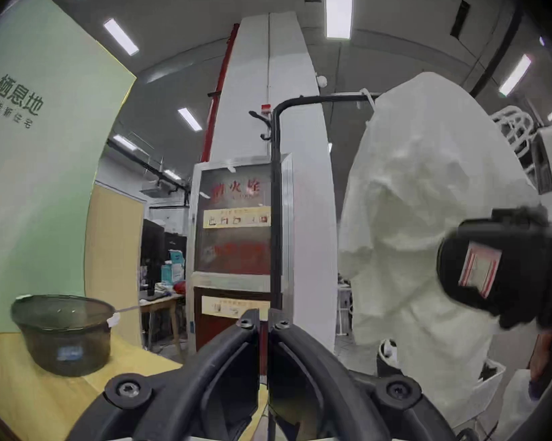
1. Is pixel x=292, y=97 less than 8 feet away from where the picture was taken? Return a boolean.
true
2. Of pixel x=117, y=204 and pixel x=177, y=126, which lies nearer to the camera?
pixel x=117, y=204
3. Depth check: which is nearer the camera, pixel x=177, y=201 or pixel x=155, y=171?
pixel x=155, y=171
4. Of pixel x=145, y=182 and pixel x=119, y=193, which has the smaller depth?
pixel x=119, y=193
5. Length of the straight line joining pixel x=145, y=182 and pixel x=155, y=171?
1.7 feet
6. Length of the straight line joining pixel x=292, y=97 and pixel x=117, y=204?
5.4 feet
7. Distance of pixel x=177, y=201 relative to pixel x=119, y=193?
19.0 feet
